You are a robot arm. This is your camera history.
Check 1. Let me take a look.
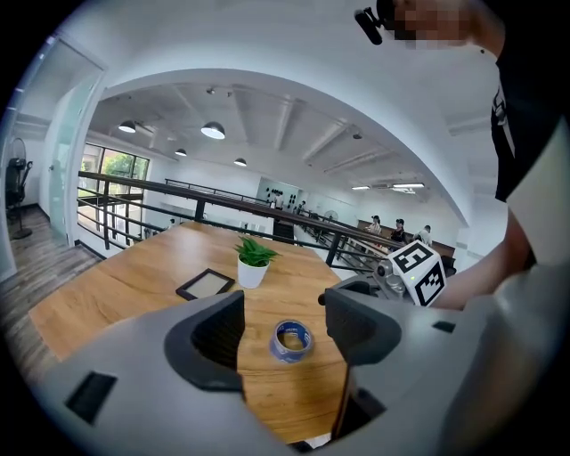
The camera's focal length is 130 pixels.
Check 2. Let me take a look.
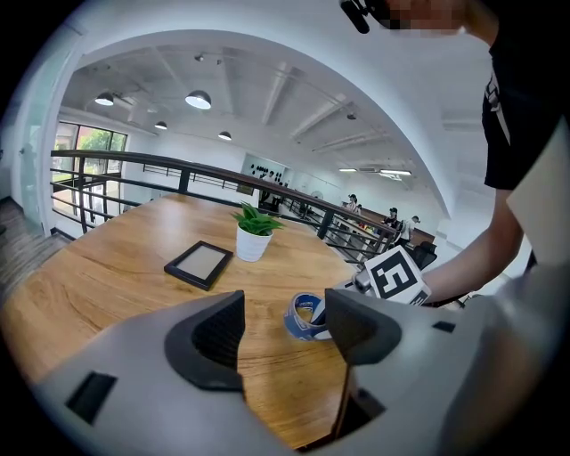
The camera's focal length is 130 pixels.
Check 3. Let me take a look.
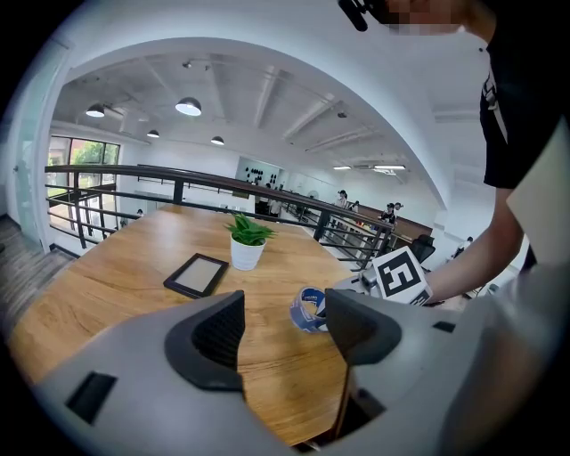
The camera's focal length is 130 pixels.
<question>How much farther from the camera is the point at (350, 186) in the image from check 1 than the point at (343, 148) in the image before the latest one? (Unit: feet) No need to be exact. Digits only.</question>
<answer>4</answer>
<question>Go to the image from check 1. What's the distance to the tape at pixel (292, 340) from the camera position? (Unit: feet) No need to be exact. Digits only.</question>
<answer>1</answer>
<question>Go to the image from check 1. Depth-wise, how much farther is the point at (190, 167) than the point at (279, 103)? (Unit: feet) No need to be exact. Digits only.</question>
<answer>8</answer>
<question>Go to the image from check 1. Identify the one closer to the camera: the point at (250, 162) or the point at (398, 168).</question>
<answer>point at (398, 168)</answer>
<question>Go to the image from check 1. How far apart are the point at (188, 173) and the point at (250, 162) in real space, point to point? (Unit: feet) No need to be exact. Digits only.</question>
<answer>10</answer>
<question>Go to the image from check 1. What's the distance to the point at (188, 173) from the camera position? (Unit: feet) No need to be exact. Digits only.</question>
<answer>17</answer>
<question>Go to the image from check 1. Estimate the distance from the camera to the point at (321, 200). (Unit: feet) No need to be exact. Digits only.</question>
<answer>20</answer>
